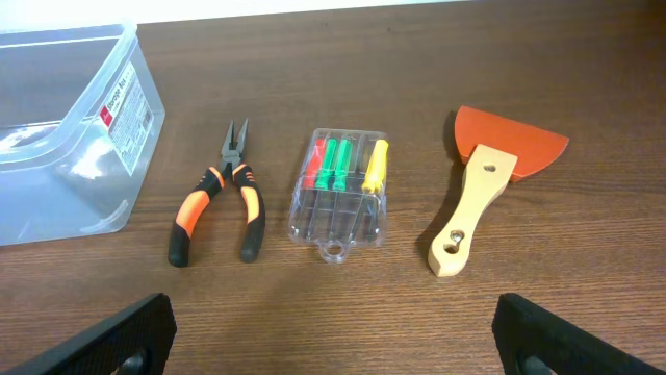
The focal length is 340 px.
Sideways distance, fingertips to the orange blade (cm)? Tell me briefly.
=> About 15.8cm to the right, I think.
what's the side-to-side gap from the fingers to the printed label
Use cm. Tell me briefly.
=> Close to 16.8cm to the left.
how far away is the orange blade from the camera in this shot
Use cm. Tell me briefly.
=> About 30.5cm from the camera.
